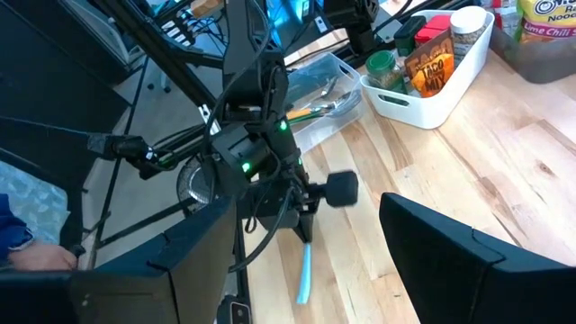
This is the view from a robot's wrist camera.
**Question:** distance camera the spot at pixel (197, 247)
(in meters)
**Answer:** I'd estimate 0.070 meters.

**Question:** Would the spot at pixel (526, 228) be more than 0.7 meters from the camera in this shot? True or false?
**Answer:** False.

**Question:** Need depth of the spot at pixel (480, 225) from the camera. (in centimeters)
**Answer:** 36.9 centimeters from the camera.

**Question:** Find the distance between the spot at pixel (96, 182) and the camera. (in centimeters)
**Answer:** It's about 266.6 centimeters away.

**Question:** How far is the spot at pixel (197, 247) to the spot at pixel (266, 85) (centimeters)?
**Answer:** About 29.3 centimeters.

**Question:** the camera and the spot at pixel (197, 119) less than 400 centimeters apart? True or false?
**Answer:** True.

